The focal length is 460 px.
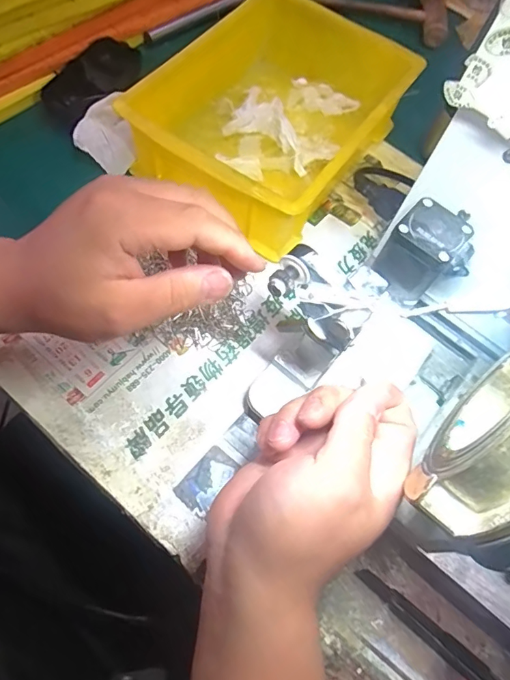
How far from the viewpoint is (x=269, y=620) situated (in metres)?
0.202

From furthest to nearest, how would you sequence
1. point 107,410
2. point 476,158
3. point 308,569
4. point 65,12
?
point 65,12 > point 107,410 > point 476,158 > point 308,569

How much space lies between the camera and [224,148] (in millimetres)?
454

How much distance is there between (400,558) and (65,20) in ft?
1.785

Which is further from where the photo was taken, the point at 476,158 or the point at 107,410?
the point at 107,410

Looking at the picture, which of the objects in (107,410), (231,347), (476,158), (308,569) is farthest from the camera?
(231,347)

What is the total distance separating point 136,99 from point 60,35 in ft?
0.479

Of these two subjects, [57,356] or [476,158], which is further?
[57,356]

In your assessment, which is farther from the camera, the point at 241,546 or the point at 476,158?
the point at 476,158

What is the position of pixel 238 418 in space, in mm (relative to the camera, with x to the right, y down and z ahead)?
(-13, 60, 347)

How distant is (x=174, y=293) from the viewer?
0.237 meters

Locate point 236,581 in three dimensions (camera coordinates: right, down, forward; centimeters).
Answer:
(-0.9, 11.2, 21.2)

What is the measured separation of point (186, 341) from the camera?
367mm

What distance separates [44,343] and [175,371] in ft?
0.335

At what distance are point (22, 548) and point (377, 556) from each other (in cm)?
32.3

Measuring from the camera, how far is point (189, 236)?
0.228 metres

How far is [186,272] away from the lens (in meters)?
0.239

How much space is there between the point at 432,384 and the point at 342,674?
0.665 feet

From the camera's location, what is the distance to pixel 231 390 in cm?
35.7

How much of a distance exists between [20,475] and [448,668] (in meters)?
0.398

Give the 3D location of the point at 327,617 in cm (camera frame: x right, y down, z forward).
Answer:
(4.6, 17.8, 29.4)

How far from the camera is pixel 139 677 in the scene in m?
0.227

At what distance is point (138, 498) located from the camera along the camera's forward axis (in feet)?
1.024
